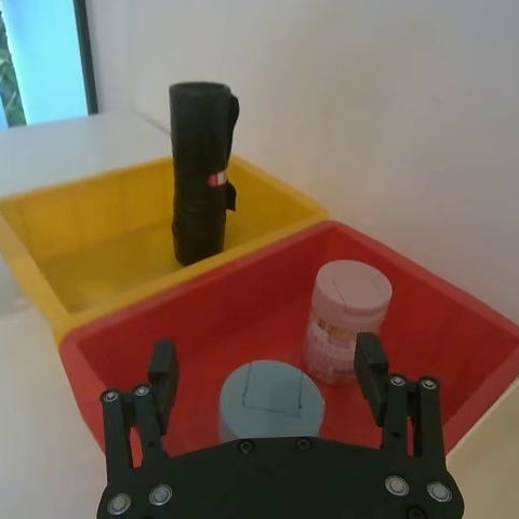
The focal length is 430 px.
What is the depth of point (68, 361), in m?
0.230
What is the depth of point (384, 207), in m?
0.399
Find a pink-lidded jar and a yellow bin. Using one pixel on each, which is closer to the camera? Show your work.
Pink-lidded jar: at (351, 294), depth ≈ 26.4 cm
Yellow bin: at (84, 245), depth ≈ 41.9 cm
Compare the depths: 26.4 < 41.9
Closer to the camera: pink-lidded jar
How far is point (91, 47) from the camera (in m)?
0.808
